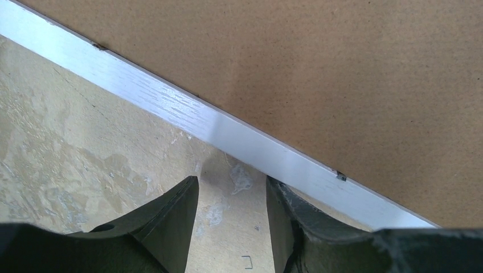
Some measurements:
Centering the tool tip on the white bar located at 27,28 calls for a sideways translation of 11.3 centimetres to the left.
To center on the brown backing board located at 349,75, the arm must translate right.
The approach depth from the fingertips to the brown backing board located at 349,75 is about 2.2 centimetres.
Measured along the approach axis, the fingertips are short of the white bar located at 27,28 by 5.5 centimetres.
